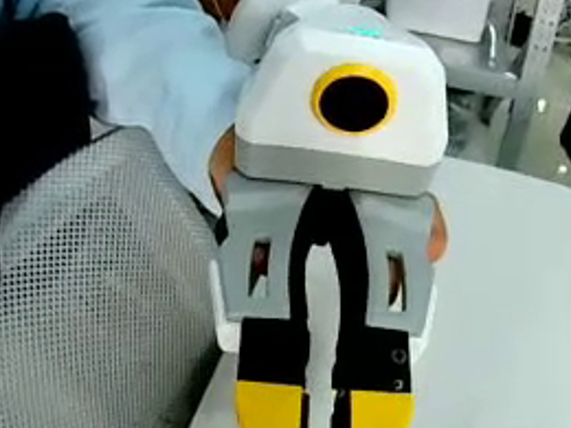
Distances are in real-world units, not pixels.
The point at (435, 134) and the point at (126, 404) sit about 269 millimetres from each other.
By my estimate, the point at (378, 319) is 152 millimetres from the camera.
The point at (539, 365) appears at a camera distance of 296 millimetres.
